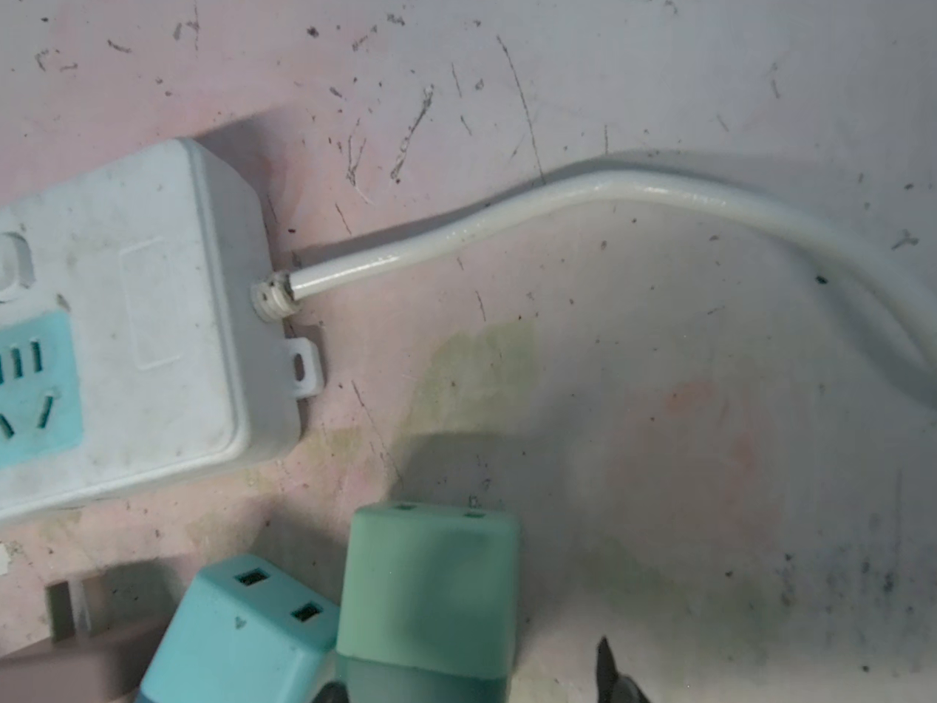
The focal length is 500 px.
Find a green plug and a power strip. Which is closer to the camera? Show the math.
Green plug: at (429, 609), depth ≈ 11.2 cm
Power strip: at (2, 386), depth ≈ 13.2 cm
Comparison: 11.2 < 13.2
Closer to the camera: green plug
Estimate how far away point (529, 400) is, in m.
0.138
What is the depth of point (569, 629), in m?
0.134
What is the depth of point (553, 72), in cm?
14.1
